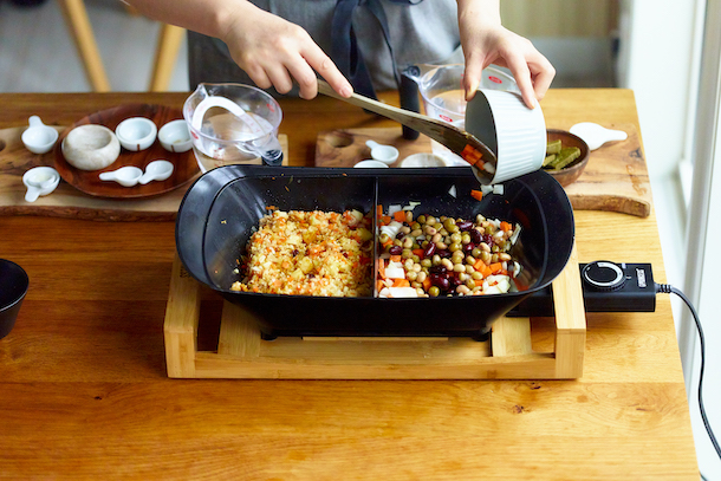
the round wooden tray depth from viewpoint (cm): 121.0
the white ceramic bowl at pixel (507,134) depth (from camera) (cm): 95.6
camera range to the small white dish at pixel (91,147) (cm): 119.4
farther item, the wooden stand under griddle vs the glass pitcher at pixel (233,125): glass pitcher
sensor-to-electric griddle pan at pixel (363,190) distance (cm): 106.8
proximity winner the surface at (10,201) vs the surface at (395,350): surface at (395,350)
